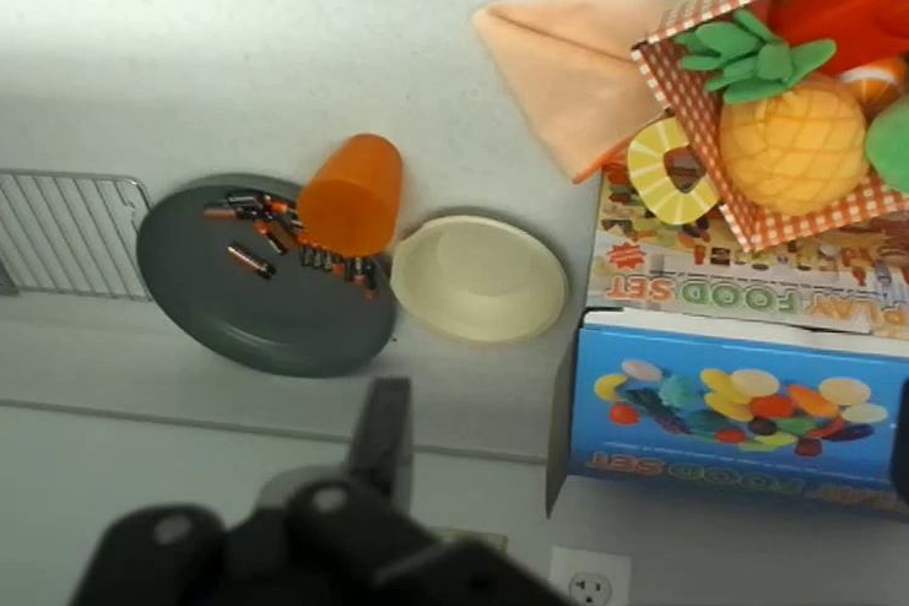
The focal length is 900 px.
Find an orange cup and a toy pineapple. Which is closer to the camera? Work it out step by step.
Orange cup: pixel (352, 195), depth ≈ 68.7 cm
Toy pineapple: pixel (794, 149), depth ≈ 54.6 cm
Comparison: 54.6 < 68.7
Answer: toy pineapple
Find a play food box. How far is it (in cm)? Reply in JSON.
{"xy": [775, 400], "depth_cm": 61.3}
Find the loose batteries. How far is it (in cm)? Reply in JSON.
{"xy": [250, 259], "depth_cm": 85.0}
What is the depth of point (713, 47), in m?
0.51
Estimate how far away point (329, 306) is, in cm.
87.5
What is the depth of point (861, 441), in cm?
62.9
